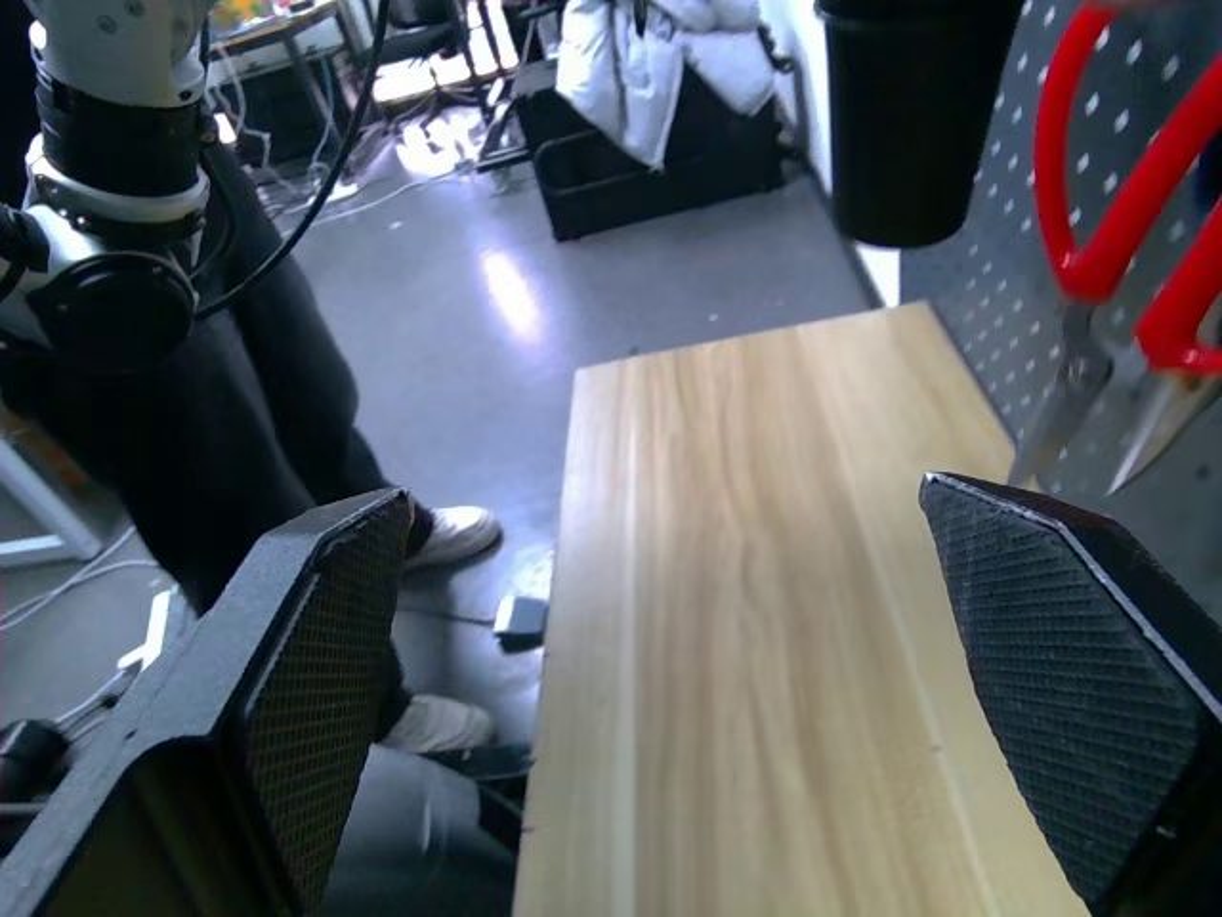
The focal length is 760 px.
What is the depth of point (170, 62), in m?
0.302
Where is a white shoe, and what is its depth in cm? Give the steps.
Pixel: (440, 725)
Opposite edges: (396, 725), (493, 725)
Size in the image = 493 - 396 = 97 px
Actual size ≈ 14.5 cm
Distance from the camera = focal length · actual size / size in the image = 760 · 14.5 / 97 = 113.6 cm
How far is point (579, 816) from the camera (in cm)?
34.9
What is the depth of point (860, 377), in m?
0.543
